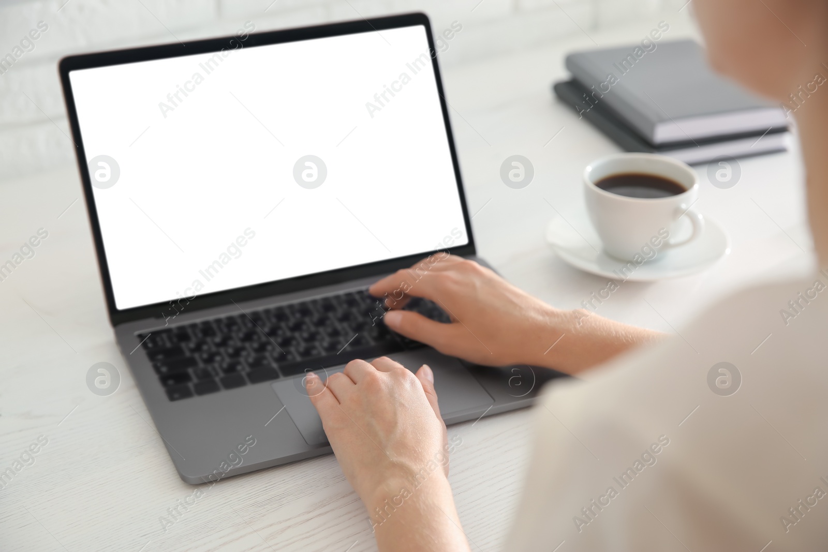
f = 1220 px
<question>Say whether the dark notebook near <675, 148> is located less than 490 millimetres from the camera that shot this. Return a boolean.</question>
<answer>False</answer>
<question>Say whether the keyboard key near <340, 357> is located less than 2000 millimetres from the camera that shot this. Return a boolean.</question>
<answer>True</answer>
<question>Say whether the laptop keyboard is located less than 1700 millimetres from the camera that shot this. Return a boolean.</question>
<answer>True</answer>
<question>Say whether the gray notebook near <670, 93> is located less than 2100 millimetres from the camera that shot this. Return a boolean.</question>
<answer>True</answer>
<question>Say whether the saucer is located less than 400 millimetres from the camera that shot this. Return a boolean.</question>
<answer>False</answer>
